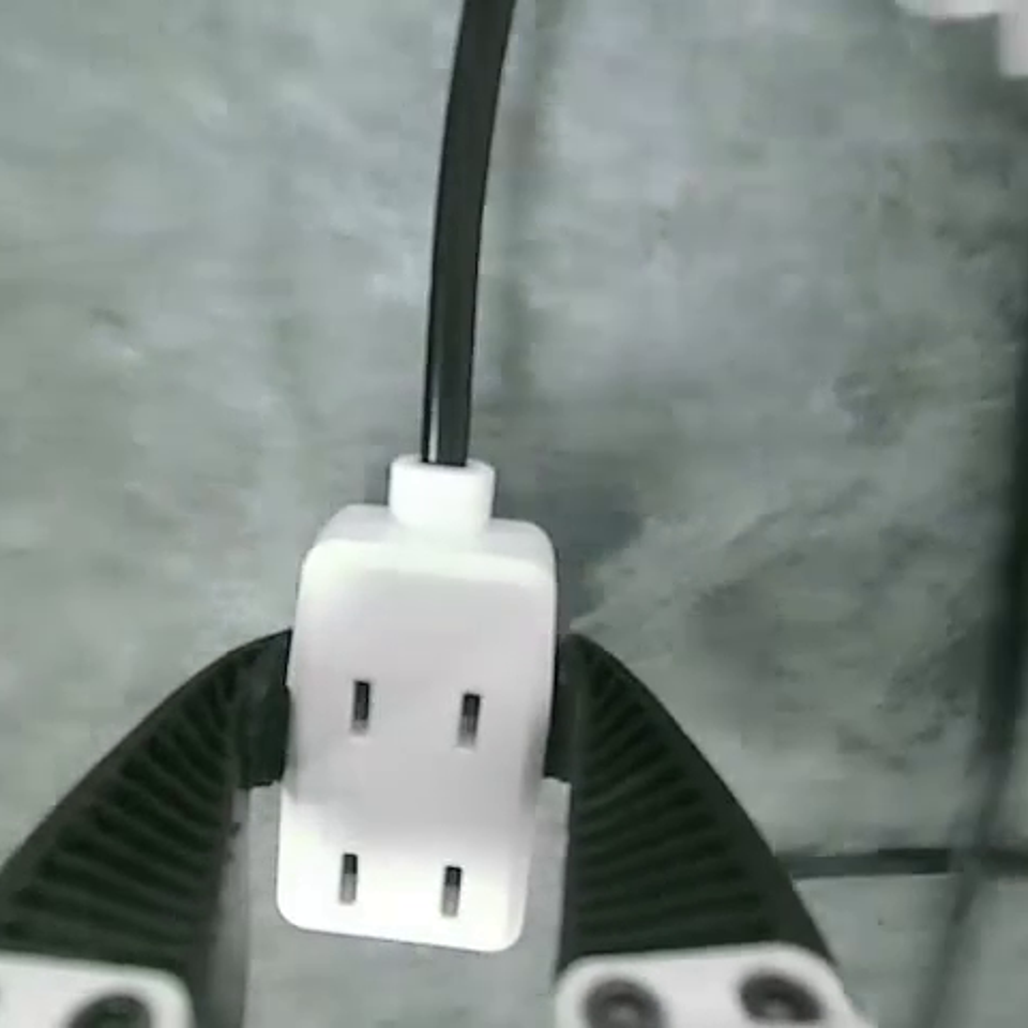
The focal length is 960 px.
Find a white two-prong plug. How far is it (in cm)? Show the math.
Location: (425, 615)
Edges: (388, 939), (447, 468)
Size in the image = sqrt((447 - 388)^2 + (939 - 468)^2) = 475 px
Actual size: about 5.7 cm
Depth = focal length * actual size / size in the image = 960 * 5.7 / 475 = 11.5 cm
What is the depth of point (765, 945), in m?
0.081
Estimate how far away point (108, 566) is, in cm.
13.6
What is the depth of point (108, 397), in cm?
12.9
